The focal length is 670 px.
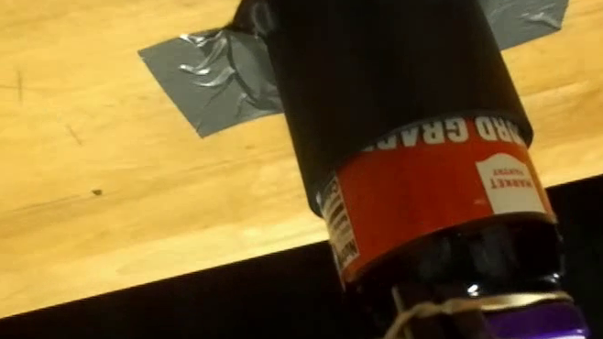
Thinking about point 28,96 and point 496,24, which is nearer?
point 28,96

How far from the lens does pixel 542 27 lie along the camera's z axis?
0.982 feet

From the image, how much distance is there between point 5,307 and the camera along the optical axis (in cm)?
43.7

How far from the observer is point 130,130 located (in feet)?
0.963

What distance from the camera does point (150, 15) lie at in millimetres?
232

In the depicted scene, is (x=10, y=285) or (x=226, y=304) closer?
(x=10, y=285)

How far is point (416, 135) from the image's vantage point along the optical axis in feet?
0.660

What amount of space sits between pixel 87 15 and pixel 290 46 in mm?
67

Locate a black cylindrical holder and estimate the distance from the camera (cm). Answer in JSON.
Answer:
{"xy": [389, 39], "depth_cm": 21.0}

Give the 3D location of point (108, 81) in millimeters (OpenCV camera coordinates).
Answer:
(-73, -33, 259)

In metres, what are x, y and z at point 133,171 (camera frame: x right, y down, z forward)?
(-0.081, 0.001, 0.325)

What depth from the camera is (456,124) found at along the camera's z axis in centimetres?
20.3

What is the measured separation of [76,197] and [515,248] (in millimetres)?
223

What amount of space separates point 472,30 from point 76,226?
0.238 m

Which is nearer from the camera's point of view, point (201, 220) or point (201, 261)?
point (201, 220)

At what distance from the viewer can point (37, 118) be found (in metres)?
0.269

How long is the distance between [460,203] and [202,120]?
14.3cm

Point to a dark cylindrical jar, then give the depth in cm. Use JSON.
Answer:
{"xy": [444, 200], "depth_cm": 19.2}

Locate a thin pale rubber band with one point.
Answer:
(526, 300)

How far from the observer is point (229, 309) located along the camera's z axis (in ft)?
2.556
